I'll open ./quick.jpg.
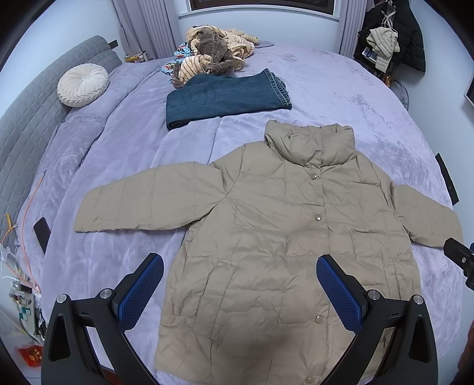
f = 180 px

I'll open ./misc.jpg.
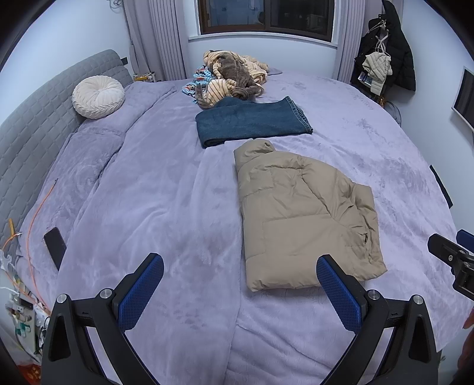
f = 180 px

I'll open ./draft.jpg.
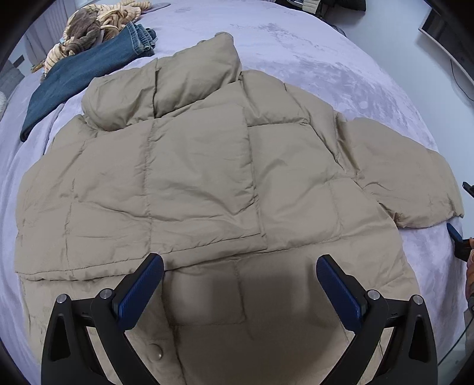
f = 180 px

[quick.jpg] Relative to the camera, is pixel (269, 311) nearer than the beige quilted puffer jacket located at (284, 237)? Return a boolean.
True

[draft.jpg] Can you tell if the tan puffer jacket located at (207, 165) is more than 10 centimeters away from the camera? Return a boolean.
True

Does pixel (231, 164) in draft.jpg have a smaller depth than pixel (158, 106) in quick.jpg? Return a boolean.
True

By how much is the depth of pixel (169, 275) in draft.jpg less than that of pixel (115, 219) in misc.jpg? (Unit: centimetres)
29.9 centimeters

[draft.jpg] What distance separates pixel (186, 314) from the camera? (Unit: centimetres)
Roughly 11.5 centimeters

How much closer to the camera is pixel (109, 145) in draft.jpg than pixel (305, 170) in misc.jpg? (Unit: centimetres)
22.5 centimeters

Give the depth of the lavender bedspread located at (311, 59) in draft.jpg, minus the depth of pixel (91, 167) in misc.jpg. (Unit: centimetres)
-31.3 centimeters

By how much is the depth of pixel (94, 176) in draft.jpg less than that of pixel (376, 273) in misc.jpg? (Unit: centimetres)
10.8 centimeters

